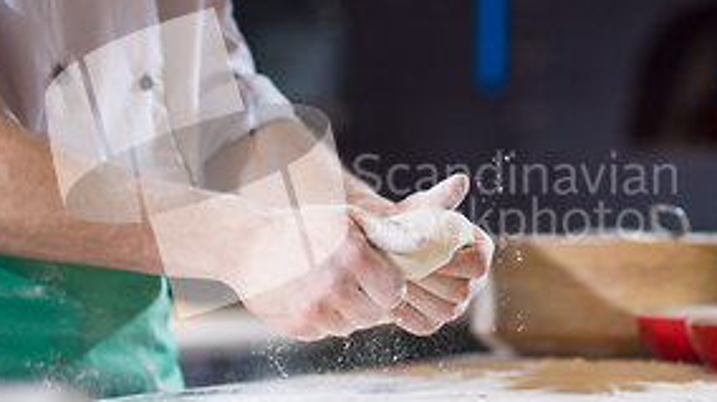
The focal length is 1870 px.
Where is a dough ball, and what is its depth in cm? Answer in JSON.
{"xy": [420, 238], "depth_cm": 158.7}
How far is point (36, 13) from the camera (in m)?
1.822
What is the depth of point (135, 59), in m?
1.931
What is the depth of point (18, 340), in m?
1.748
